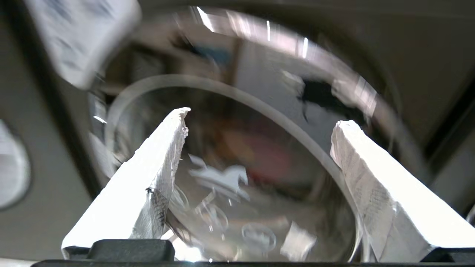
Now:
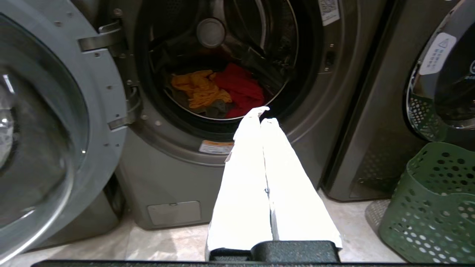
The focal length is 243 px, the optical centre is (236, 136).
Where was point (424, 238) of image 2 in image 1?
out of view
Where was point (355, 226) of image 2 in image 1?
out of view
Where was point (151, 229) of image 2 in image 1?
out of view
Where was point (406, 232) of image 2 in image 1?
out of view
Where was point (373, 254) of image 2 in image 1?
out of view
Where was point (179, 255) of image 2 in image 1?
out of view
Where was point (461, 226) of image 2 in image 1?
out of view
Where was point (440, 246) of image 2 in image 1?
out of view
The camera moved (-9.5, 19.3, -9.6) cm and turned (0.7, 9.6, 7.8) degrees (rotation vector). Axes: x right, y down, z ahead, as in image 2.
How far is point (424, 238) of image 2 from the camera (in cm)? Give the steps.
Match in image 1: out of view, so can't triangulate
Depth ≈ 67.1 cm
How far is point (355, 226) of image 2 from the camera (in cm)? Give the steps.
Match in image 1: out of view, so can't triangulate
Depth ≈ 87.2 cm
